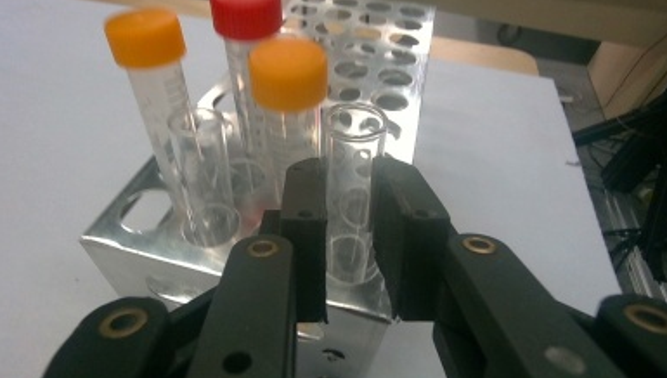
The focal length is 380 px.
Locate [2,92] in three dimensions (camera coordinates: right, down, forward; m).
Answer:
(-0.263, -0.077, 0.290)

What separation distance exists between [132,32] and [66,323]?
0.143 metres

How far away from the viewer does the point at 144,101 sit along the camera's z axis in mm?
118

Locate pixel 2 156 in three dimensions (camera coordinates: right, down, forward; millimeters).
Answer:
(-220, -21, 242)

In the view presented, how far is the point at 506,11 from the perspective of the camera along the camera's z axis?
1381 millimetres

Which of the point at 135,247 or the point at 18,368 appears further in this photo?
the point at 18,368

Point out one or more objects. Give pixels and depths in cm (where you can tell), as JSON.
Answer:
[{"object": "uncapped glass tube", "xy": [354, 172]}, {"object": "metal rack", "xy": [388, 45], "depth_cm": 22.9}]

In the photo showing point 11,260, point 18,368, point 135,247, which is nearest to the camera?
point 135,247

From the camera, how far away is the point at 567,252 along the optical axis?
0.225m

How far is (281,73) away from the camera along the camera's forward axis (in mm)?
92

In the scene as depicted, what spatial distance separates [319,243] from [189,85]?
0.925 ft

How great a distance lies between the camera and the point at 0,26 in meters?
0.363

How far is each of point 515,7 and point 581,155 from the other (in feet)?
1.934

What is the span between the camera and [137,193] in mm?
134

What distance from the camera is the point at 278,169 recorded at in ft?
0.334

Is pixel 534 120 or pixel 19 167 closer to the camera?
pixel 19 167

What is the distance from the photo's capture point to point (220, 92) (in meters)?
0.181

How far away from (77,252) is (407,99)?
191 millimetres
